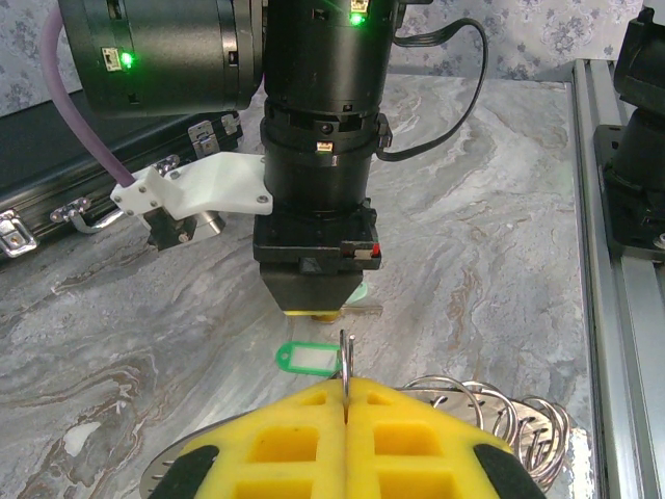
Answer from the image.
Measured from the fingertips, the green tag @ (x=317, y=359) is 18.7cm away.
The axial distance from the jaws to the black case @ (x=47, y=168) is 28.9cm.
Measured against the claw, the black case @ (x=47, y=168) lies left.
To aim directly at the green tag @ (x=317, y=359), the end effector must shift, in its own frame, down.
